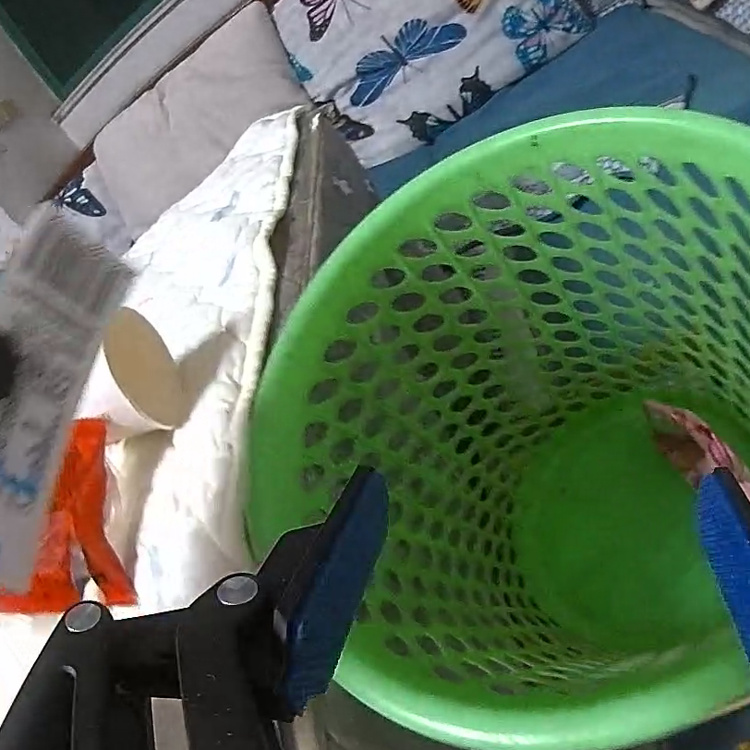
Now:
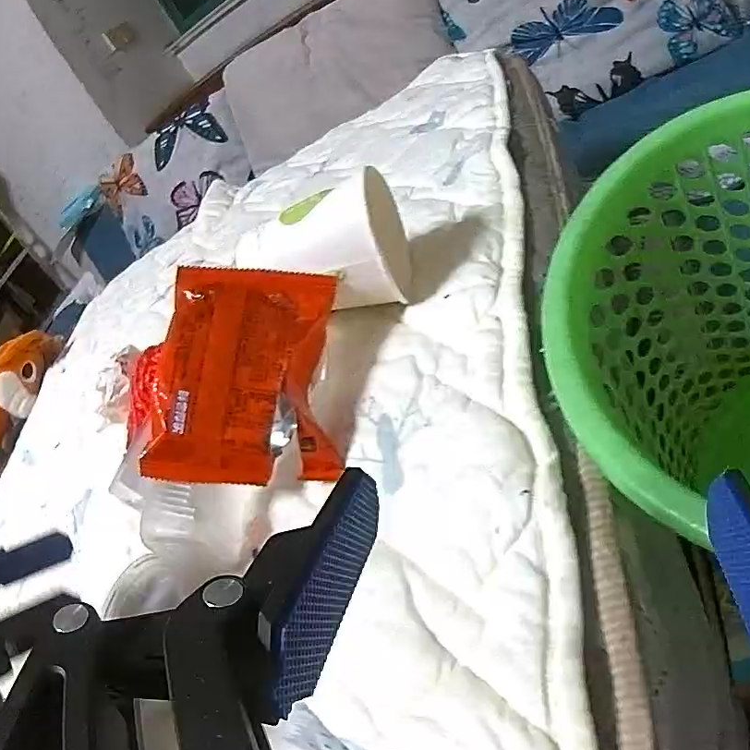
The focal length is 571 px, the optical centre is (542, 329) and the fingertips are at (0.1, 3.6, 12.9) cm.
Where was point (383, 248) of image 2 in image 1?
[130, 390]
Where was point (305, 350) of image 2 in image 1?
[90, 488]
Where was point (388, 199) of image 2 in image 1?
[142, 330]
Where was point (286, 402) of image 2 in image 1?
[78, 541]
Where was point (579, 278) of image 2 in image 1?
[284, 402]
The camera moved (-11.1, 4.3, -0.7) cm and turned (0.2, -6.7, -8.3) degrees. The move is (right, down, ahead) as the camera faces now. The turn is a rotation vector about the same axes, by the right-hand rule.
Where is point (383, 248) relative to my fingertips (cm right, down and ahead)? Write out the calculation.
Match in image 1: (130, 390)
Lens distortion: too large to triangulate
Estimated depth ≈ 27.5 cm
Right of the camera ≈ -7.9 cm
Down from the camera ≈ -4.0 cm
From the fingertips = (right, down, depth) - fingertips = (-7.9, -4.0, 27.5) - (0.1, 3.6, 12.9) = (-8.0, -7.6, 14.6) cm
Between the fingers? no
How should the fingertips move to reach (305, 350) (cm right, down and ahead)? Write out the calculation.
Match in image 1: (90, 488)
Lens distortion: too large to triangulate
Estimated depth ≈ 25.8 cm
Right of the camera ≈ -11.4 cm
Down from the camera ≈ 1.0 cm
From the fingertips = (right, down, depth) - fingertips = (-11.4, 1.0, 25.8) - (0.1, 3.6, 12.9) = (-11.5, -2.6, 12.9) cm
Between the fingers? no
